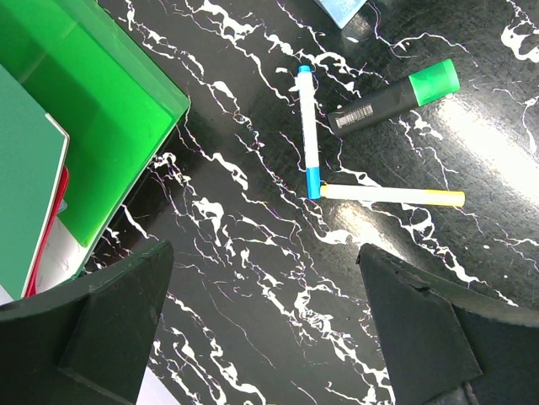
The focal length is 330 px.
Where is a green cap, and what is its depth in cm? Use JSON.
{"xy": [436, 80], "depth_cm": 25.8}
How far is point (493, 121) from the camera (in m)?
0.26
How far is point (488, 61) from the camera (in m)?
0.26
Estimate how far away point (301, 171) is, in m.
0.33
